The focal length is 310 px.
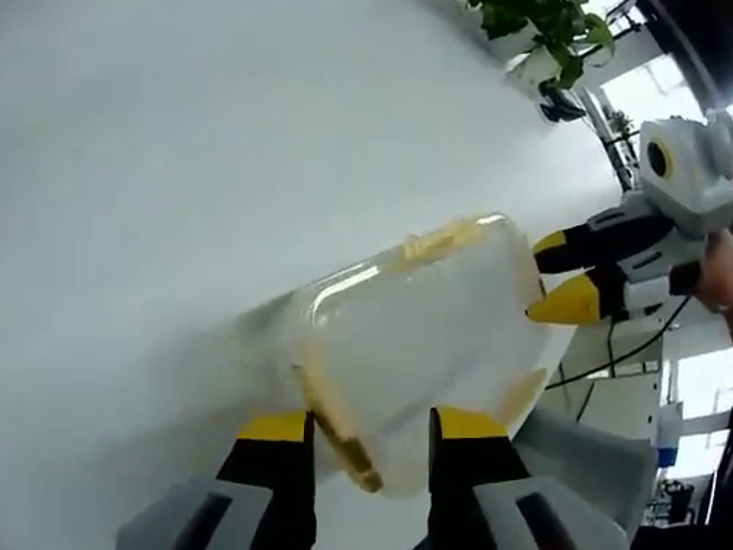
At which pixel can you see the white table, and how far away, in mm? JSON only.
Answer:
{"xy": [151, 133], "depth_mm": 145}

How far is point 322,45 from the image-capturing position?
235 millimetres

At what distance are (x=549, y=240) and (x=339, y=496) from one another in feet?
0.79

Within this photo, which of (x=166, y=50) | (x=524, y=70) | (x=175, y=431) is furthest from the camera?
(x=524, y=70)

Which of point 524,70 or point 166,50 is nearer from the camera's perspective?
point 166,50

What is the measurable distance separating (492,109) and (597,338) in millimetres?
3062

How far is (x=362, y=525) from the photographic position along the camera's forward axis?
0.16 m

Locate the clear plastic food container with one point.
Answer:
(419, 336)

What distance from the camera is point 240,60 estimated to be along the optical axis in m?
0.19

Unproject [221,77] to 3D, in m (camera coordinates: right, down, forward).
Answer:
(-0.111, -0.144, 0.176)

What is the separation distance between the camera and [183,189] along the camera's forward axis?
15.4cm

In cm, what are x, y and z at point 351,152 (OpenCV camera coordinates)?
(-1.3, -9.4, 22.5)

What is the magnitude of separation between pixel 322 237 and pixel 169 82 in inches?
6.50

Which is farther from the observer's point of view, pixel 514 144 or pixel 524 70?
pixel 524 70

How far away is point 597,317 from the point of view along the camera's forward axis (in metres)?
0.14

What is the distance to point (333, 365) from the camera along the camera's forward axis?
18.0cm

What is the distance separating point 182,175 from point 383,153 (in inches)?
6.22

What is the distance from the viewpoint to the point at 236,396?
14.8cm

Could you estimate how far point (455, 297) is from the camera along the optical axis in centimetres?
24.5
